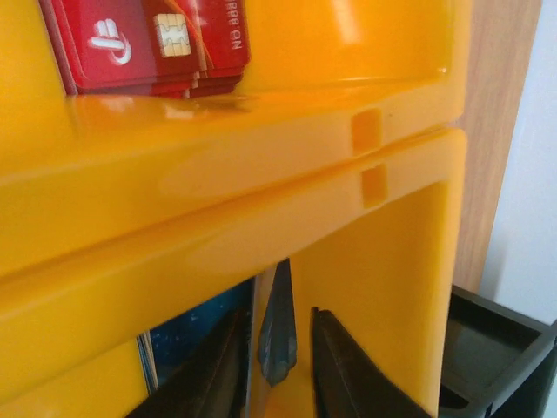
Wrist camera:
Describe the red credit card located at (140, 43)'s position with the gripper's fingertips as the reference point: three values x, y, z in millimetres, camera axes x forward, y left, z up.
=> (-3, 37, 78)
